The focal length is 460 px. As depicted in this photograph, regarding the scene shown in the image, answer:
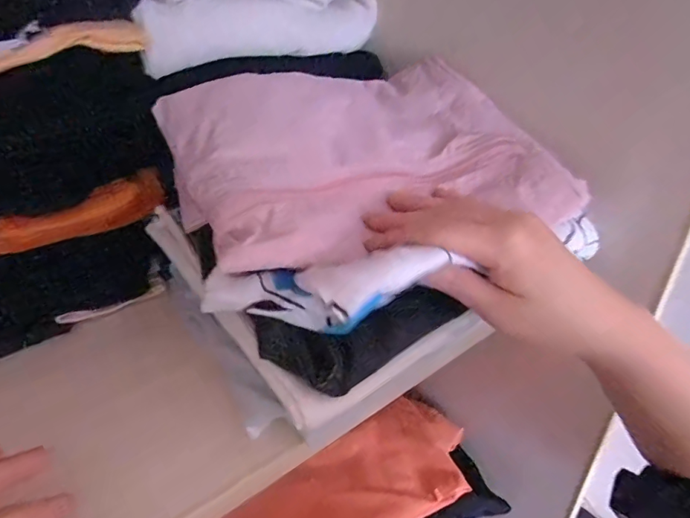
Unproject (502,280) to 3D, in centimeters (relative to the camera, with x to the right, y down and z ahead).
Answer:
(9.2, 1.2, 27.4)

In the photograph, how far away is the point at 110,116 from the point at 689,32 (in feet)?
1.686

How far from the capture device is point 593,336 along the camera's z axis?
0.276 m

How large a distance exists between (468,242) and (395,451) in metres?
0.332

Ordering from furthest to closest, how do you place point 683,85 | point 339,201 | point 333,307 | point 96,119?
point 683,85 > point 96,119 > point 339,201 > point 333,307

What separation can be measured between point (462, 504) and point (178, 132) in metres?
0.476

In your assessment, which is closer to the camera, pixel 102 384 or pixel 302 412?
pixel 302 412

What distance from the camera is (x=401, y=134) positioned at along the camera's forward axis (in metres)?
0.404

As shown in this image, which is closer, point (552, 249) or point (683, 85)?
point (552, 249)

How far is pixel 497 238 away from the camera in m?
0.278

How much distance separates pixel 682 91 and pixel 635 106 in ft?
0.249

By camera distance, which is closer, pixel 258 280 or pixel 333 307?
pixel 333 307

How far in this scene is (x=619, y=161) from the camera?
62.3 centimetres

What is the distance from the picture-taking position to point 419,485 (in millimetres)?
496

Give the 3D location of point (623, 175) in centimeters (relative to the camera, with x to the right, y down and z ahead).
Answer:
(37.1, -11.2, 63.0)

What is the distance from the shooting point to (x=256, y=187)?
0.311m

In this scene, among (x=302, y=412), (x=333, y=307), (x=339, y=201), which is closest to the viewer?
(x=333, y=307)

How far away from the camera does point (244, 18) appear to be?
43.5 cm

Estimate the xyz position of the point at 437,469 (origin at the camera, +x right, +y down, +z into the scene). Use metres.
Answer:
(0.100, 0.230, 0.505)

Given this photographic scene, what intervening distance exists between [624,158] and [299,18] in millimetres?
449

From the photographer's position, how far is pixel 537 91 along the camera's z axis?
68.3 centimetres

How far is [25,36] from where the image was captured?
325 mm
